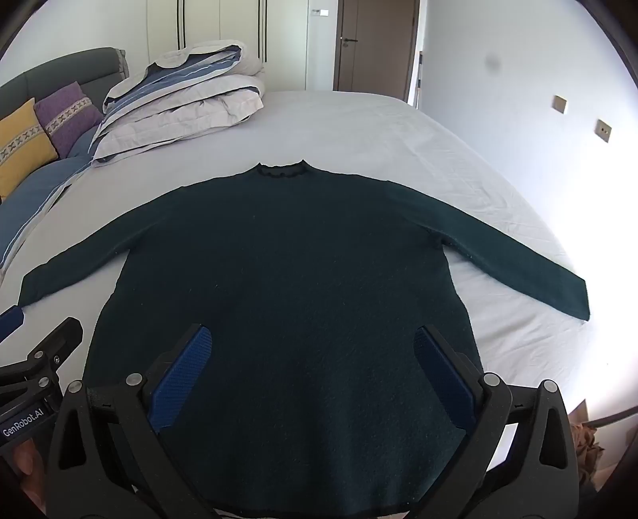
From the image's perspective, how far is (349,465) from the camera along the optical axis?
152 mm

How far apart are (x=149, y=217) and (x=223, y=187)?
0.153 metres

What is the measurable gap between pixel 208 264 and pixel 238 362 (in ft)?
0.460

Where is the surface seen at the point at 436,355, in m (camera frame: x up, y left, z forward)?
(-0.043, -0.052, 0.091)

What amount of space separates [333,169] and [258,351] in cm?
39.7

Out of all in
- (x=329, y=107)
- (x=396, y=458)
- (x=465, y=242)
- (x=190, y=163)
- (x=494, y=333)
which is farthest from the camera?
(x=329, y=107)

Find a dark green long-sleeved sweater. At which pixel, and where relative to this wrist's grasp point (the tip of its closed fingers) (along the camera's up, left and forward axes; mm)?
[295, 271], offset (18, 27, 168)

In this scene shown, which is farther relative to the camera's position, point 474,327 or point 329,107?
point 329,107

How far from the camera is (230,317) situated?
252mm

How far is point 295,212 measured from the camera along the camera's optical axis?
37.5cm

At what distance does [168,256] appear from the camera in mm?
308

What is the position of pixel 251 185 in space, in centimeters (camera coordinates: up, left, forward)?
(13.0, 12.0, 43.0)

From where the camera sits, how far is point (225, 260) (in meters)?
0.305

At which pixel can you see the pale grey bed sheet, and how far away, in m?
[359, 127], 0.701 m

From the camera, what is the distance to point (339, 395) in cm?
19.9

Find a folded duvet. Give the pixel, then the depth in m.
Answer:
[179, 100], 0.564 m

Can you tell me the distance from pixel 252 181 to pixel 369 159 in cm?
28.1

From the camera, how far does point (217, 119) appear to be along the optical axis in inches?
23.91

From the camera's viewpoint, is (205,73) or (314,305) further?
(205,73)

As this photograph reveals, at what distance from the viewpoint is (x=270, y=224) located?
1.164 feet
